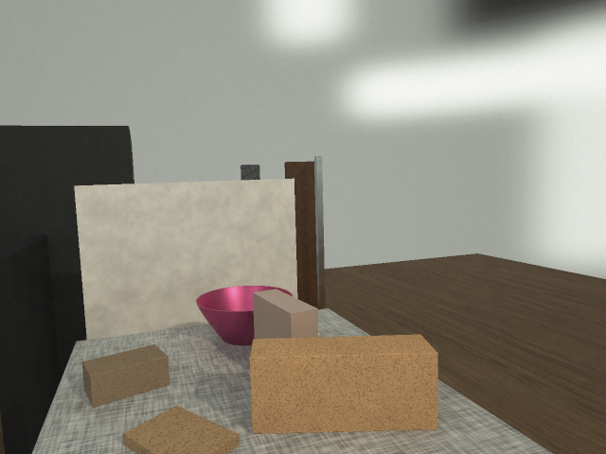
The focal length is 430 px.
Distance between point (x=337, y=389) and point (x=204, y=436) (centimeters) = 16
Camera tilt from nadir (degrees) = 84
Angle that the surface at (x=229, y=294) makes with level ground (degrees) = 65
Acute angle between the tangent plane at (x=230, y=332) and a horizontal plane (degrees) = 57
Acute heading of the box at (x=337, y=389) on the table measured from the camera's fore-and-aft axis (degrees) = 87
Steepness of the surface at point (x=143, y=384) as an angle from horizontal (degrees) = 90
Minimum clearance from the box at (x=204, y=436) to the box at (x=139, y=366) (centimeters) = 9
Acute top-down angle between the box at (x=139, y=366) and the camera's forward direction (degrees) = 53
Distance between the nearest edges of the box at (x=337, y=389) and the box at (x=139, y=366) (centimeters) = 15
